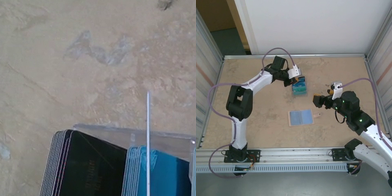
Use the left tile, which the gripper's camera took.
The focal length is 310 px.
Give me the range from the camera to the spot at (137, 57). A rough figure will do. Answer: 0.26 meters
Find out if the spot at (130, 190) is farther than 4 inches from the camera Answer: yes
